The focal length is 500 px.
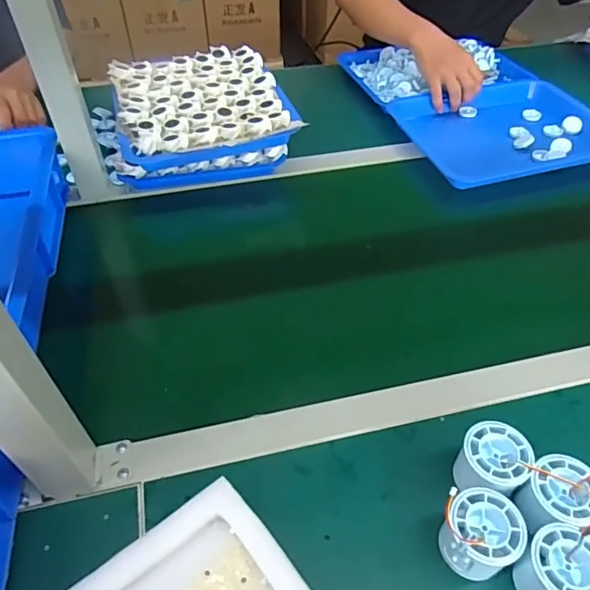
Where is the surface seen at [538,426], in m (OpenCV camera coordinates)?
(0.235, 0.126, 0.484)

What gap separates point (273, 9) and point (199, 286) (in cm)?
173.6

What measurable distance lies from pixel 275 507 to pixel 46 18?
1.821 feet

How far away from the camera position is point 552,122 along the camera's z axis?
85.6 centimetres

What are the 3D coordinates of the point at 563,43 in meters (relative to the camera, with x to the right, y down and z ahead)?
(0.564, -0.530, 1.057)

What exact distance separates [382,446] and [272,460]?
0.104m

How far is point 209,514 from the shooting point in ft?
1.335

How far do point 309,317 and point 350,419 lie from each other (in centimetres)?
27.1

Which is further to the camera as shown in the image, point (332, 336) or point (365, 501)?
point (332, 336)

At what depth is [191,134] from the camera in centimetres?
70.0

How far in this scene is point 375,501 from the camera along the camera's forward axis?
0.440 meters

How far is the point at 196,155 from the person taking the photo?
70.2cm

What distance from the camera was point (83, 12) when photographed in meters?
1.839

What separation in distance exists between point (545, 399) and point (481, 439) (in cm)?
12.1

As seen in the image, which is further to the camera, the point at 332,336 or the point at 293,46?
the point at 293,46

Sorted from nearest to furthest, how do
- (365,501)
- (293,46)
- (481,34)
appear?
(365,501)
(481,34)
(293,46)

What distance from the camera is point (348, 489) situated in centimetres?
44.7

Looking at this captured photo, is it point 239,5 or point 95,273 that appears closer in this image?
point 95,273

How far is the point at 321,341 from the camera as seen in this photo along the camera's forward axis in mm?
751

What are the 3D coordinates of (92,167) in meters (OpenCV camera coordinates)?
(-0.277, -0.174, 0.687)

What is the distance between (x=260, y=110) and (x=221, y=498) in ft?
1.784

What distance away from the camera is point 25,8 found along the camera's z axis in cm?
52.4

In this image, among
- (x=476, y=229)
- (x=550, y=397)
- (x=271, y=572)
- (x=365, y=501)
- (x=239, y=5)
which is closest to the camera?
(x=271, y=572)
